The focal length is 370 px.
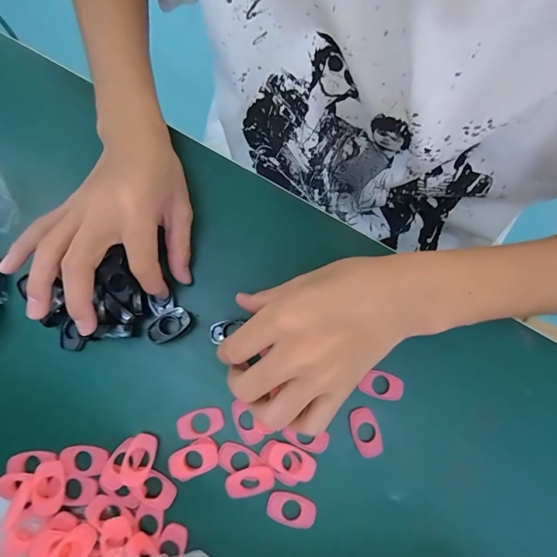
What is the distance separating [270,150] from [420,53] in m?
0.165

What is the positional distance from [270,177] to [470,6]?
0.686 feet

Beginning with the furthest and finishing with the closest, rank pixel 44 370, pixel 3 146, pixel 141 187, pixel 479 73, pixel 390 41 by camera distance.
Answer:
pixel 3 146 > pixel 44 370 > pixel 141 187 > pixel 390 41 > pixel 479 73

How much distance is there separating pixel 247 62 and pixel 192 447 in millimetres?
278

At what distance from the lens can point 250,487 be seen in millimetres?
254

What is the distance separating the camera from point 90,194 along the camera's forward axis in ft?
0.801

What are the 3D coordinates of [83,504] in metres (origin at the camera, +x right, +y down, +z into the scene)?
(-0.131, 0.152, 0.250)

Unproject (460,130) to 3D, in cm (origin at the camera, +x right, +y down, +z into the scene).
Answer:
(10.4, -8.5, 21.2)

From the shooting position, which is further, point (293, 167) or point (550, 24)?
point (293, 167)

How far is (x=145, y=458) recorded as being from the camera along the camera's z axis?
0.839ft

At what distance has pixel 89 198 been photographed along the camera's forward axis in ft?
0.793

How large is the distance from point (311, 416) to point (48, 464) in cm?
18.5

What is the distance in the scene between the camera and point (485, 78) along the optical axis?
0.189m

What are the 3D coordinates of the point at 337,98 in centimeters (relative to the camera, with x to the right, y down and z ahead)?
(4.3, -13.1, 26.9)

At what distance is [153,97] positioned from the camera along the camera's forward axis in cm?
28.2

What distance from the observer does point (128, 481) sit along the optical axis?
24.5 centimetres

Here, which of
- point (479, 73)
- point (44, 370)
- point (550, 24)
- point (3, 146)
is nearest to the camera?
point (550, 24)

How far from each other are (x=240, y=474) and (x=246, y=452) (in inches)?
0.55

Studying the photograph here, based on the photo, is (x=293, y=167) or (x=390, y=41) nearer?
(x=390, y=41)

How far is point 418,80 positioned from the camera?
0.636 ft

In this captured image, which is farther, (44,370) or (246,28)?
(44,370)

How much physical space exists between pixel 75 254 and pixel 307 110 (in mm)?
187

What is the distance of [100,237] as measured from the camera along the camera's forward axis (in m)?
0.227
